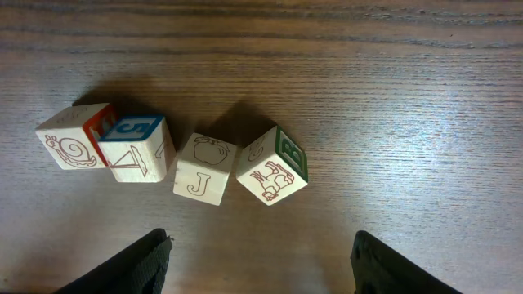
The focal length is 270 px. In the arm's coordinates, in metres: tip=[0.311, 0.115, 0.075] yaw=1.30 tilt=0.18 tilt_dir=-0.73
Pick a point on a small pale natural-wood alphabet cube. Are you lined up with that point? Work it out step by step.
Small pale natural-wood alphabet cube: at (271, 171)
Where the gripper would land: (268, 150)
Error right in the image ≈ 0.002 m
Error up in the image ≈ -0.011 m
Image right, in the arm's axes = (cos(yaw), sin(yaw)) = (cos(1.30), sin(1.30)) = (0.267, 0.964)
Image up, in the arm's axes = (-sin(yaw), cos(yaw)) = (-0.964, 0.267)
Move = error right * image right + error up * image up = 0.002 * (0.267, 0.964) + (-0.011) * (-0.964, 0.267) = (0.011, -0.001) m
New position = tip + move = (0.311, 0.115) + (0.011, -0.001) = (0.322, 0.114) m
Length of the move = sqrt(0.011^2 + (-0.001)^2) = 0.011 m
Lined up (within 0.02 m)? 0.011 < 0.02, so yes
